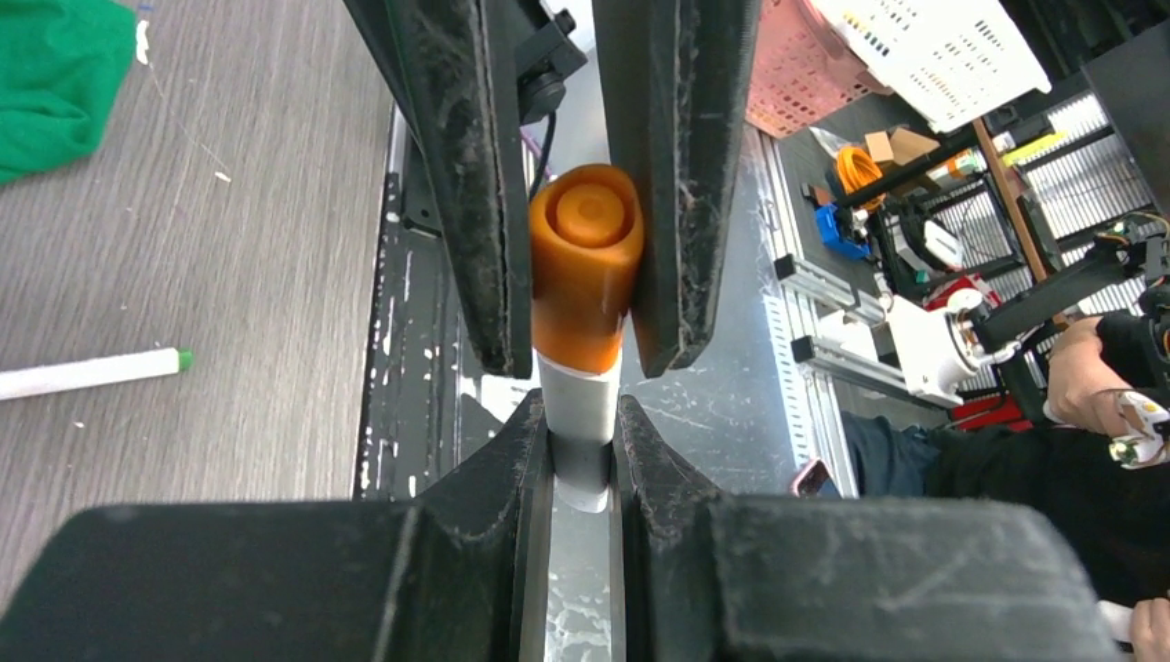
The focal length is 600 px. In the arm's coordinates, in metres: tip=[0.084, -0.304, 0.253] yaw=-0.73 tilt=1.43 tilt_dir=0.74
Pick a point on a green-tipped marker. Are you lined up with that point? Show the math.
Green-tipped marker: at (42, 379)
Where the gripper would land if lowered straight down: (304, 546)
Offset right in the picture: about -0.128 m
Offset up in the picture: about 0.055 m
Picture right, in the arm's axes = (cos(yaw), sin(yaw)) = (cos(-0.73), sin(-0.73)) = (0.745, -0.667)
Picture up, in the arm's axes = (-sin(yaw), cos(yaw)) = (0.667, 0.745)
Move = offset right * picture right + offset up * picture up = -0.128 * (0.745, -0.667) + 0.055 * (0.667, 0.745) = (-0.059, 0.126) m
Goal = tip + move = (0.084, -0.304) + (-0.059, 0.126) = (0.025, -0.178) m
Distance to move = sqrt((-0.059)^2 + 0.126^2) = 0.139 m
Lined up (within 0.02 m)? 0.139 >= 0.02, so no
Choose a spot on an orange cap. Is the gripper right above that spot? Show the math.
Orange cap: at (587, 224)
Where the gripper would land if lowered straight down: (304, 546)
Offset right in the picture: about -0.054 m (measured in the arm's xy plane; from this camera angle, the point appears right of the landing spot)
Offset up in the picture: about -0.019 m (measured in the arm's xy plane; from this camera angle, the point appears above the landing spot)
Picture right, in the arm's axes = (cos(yaw), sin(yaw)) = (cos(-0.73), sin(-0.73)) = (0.745, -0.667)
Picture up, in the arm's axes = (-sin(yaw), cos(yaw)) = (0.667, 0.745)
Move = offset right * picture right + offset up * picture up = -0.054 * (0.745, -0.667) + (-0.019) * (0.667, 0.745) = (-0.053, 0.022) m
Goal = tip + move = (0.084, -0.304) + (-0.053, 0.022) = (0.031, -0.282) m
Distance to move = sqrt((-0.053)^2 + 0.022^2) = 0.057 m
Lined up (within 0.02 m)? 0.057 >= 0.02, so no
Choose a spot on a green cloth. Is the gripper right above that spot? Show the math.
Green cloth: at (66, 37)
Where the gripper would land if lowered straight down: (304, 546)
Offset right in the picture: about -0.180 m
Offset up in the picture: about 0.228 m
Picture right, in the arm's axes = (cos(yaw), sin(yaw)) = (cos(-0.73), sin(-0.73)) = (0.745, -0.667)
Picture up, in the arm's axes = (-sin(yaw), cos(yaw)) = (0.667, 0.745)
Move = offset right * picture right + offset up * picture up = -0.180 * (0.745, -0.667) + 0.228 * (0.667, 0.745) = (0.018, 0.290) m
Goal = tip + move = (0.084, -0.304) + (0.018, 0.290) = (0.102, -0.014) m
Distance to move = sqrt(0.018^2 + 0.290^2) = 0.291 m
Lined up (within 0.02 m)? 0.291 >= 0.02, so no
